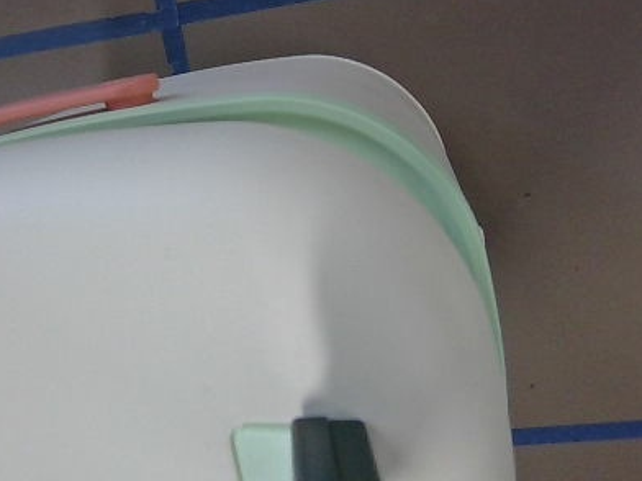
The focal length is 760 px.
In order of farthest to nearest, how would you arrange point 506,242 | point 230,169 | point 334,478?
point 506,242 → point 230,169 → point 334,478

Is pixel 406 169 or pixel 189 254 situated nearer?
pixel 189 254

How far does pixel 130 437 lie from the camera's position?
0.20 metres

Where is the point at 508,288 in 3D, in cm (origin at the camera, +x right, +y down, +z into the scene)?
(9.0, 2.3, 37.3)

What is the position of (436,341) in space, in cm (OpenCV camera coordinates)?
(2.8, 2.4, 18.9)

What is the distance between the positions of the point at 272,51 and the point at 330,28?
0.03 meters

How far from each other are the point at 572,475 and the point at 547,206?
0.481 feet

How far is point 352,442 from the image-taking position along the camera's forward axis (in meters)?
0.15

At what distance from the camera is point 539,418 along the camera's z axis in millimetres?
396

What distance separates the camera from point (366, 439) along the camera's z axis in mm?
151

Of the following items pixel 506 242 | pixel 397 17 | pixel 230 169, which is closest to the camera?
pixel 230 169

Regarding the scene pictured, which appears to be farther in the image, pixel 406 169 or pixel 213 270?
pixel 406 169

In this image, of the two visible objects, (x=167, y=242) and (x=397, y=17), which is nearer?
(x=167, y=242)

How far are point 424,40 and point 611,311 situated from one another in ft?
0.52

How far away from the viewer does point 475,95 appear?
341mm

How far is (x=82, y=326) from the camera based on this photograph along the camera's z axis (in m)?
0.19

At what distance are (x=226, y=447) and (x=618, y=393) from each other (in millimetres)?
257

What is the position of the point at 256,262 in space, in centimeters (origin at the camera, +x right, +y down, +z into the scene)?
(-1.5, 0.5, 17.6)

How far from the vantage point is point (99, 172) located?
0.607 feet

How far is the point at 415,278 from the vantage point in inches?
7.33

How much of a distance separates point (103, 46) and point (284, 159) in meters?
0.21

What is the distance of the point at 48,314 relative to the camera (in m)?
0.19
